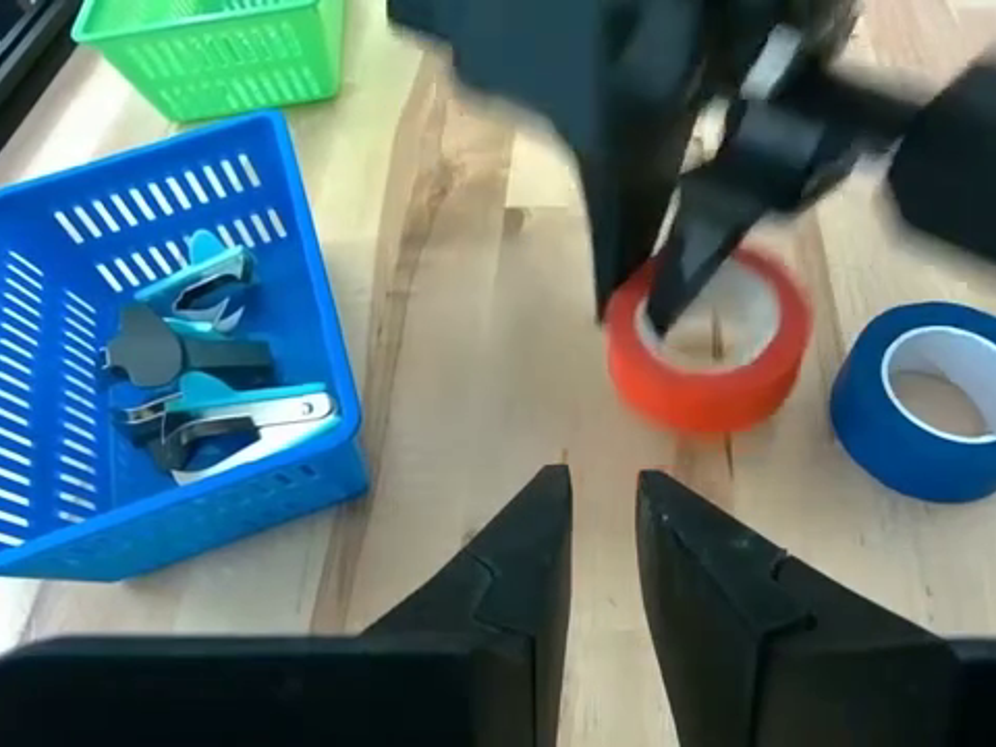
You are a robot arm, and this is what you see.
Relative to the gripper's fingertips, which is closer, the blue tape roll at [934, 339] or the red tape roll at [712, 401]?
The red tape roll

Relative to the blue basket at [59, 507], is the red tape roll at [712, 401] on the left or the right in the image?
Right

Should the blue basket at [59, 507] go down or up in the frame in order to reach the blue tape roll at [934, 339]?
Up

Does pushing the gripper 0.17 metres ahead make its fingertips undershoot the blue basket at [59, 507]?
No

